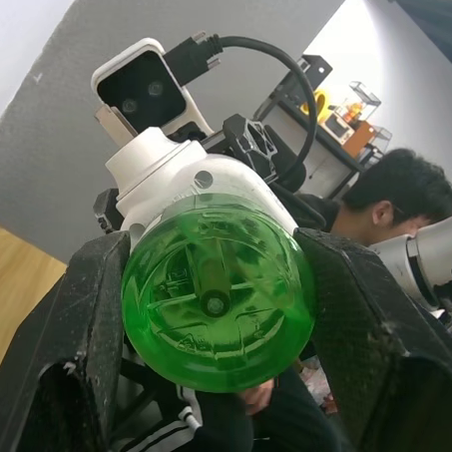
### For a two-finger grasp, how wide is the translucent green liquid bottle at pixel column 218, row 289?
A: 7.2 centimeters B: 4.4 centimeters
B

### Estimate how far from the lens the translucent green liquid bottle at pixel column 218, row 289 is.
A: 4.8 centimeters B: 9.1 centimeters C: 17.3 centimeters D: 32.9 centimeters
B

